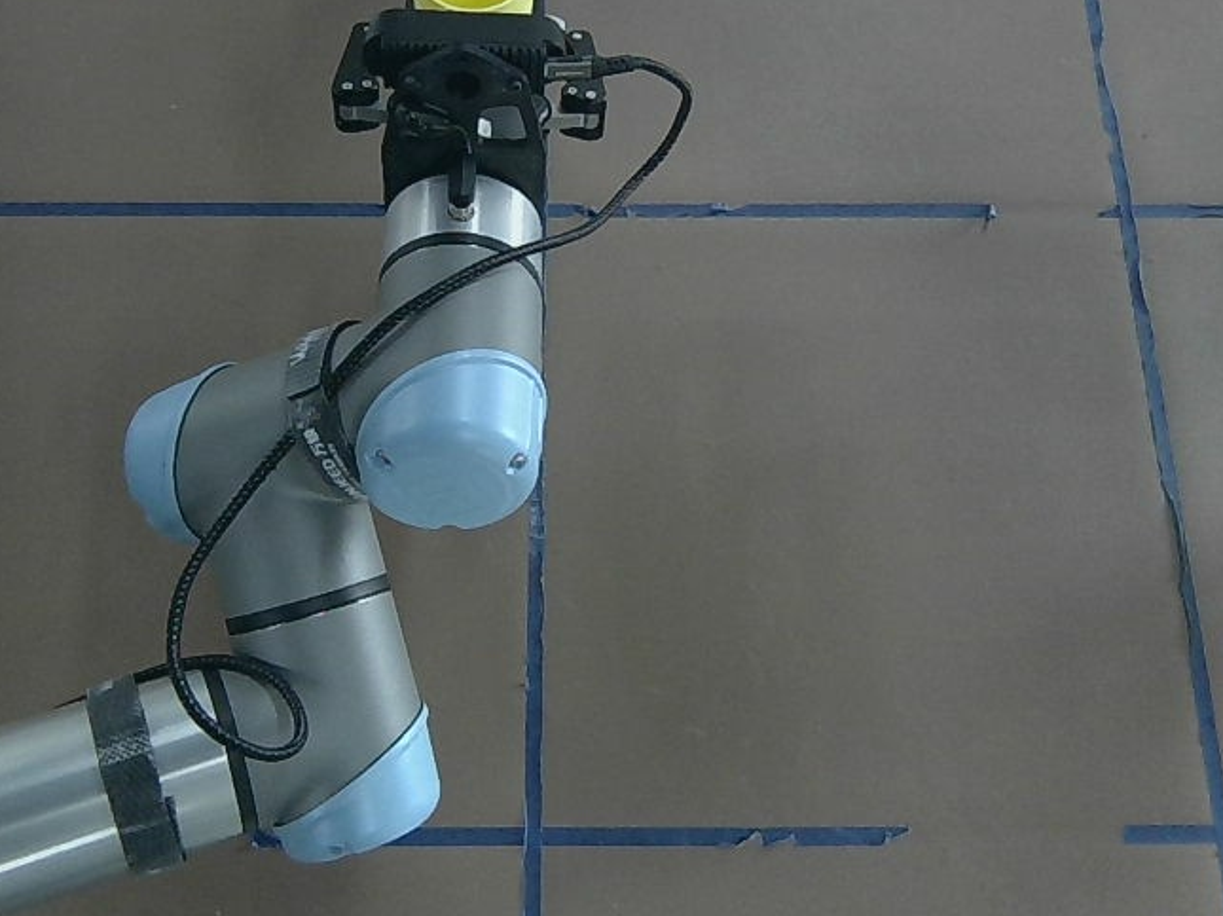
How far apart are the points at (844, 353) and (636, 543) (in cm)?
18.7
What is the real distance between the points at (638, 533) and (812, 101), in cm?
33.6
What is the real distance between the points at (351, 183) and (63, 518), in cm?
28.6
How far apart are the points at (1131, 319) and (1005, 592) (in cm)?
20.6
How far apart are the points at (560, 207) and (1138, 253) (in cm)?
39.0
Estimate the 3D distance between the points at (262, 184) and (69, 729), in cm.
44.8
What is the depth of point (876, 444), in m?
0.843
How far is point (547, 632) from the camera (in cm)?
79.6
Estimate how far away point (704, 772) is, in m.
0.767
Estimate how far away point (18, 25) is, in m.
0.943
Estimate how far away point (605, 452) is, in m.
0.839
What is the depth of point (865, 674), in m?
0.789
